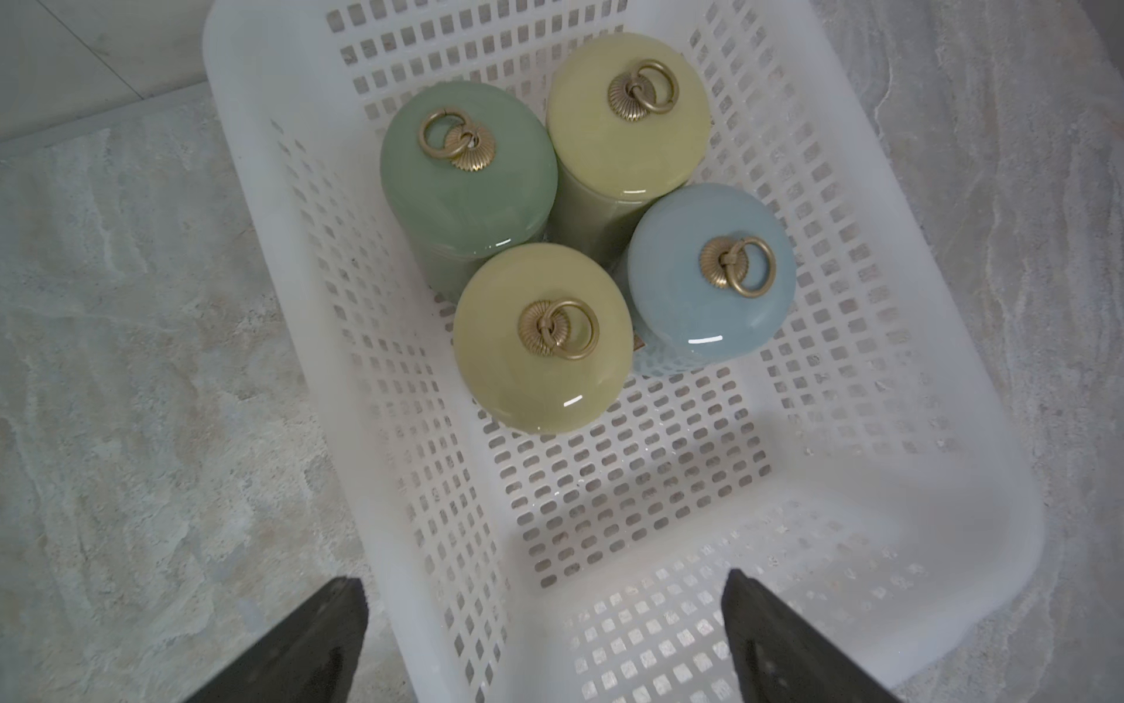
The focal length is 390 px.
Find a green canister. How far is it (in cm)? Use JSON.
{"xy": [468, 176], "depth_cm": 16.9}
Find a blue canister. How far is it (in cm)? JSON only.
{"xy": [710, 273], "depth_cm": 17.2}
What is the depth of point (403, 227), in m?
0.169
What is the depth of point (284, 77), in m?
0.178
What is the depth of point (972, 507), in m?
0.182
